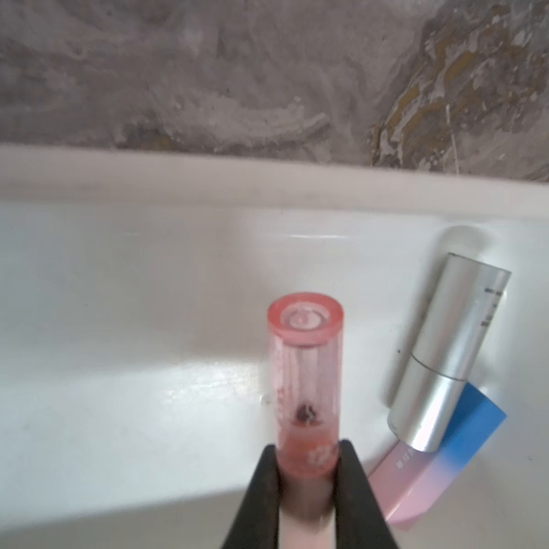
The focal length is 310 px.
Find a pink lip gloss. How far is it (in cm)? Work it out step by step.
Pixel: (310, 426)
Endpoints: (275, 407), (339, 407)
Size in the image = 339 - 275 = 64 px
Actual size: about 1.6 cm
Depth = focal length * actual size / size in the image = 310 * 1.6 / 64 = 7.8 cm
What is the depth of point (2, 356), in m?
0.10
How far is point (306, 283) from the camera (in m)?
0.11
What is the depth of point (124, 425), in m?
0.11
